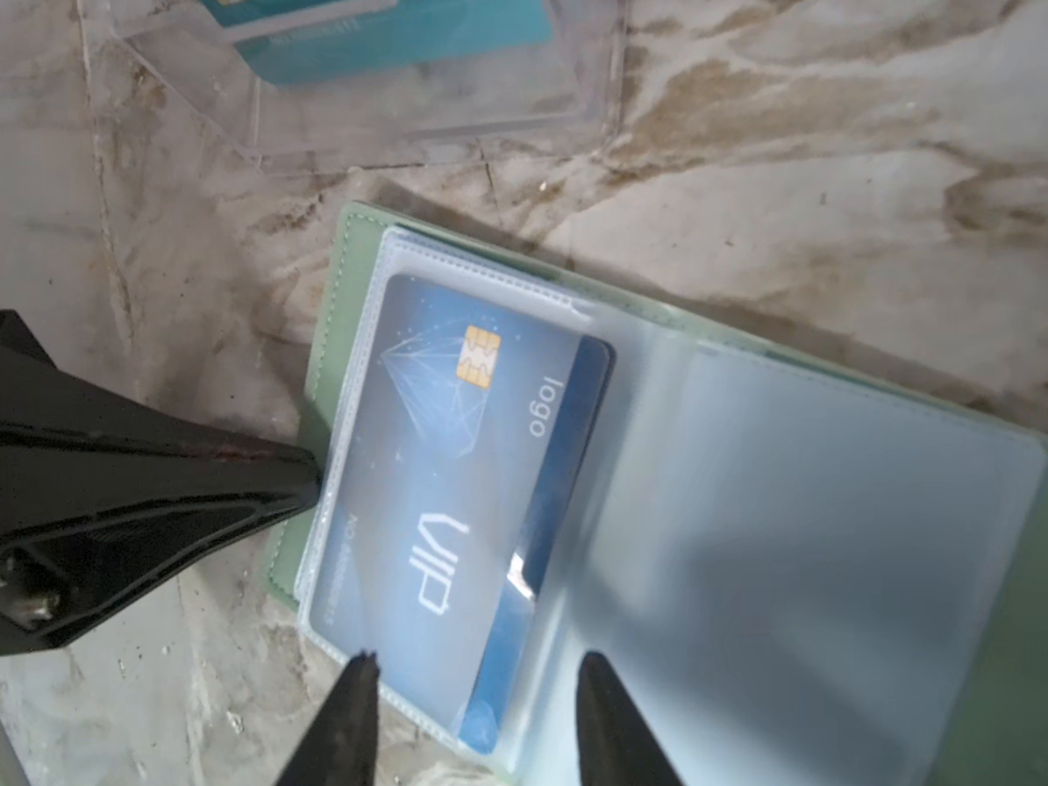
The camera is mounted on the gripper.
What is the real-world size of the blue VIP credit card at its longest? Roughly is fine.
=> Around 85 millimetres long.
What's the depth of the blue VIP credit card in this frame? Roughly is fine.
=> I'd estimate 126 millimetres.
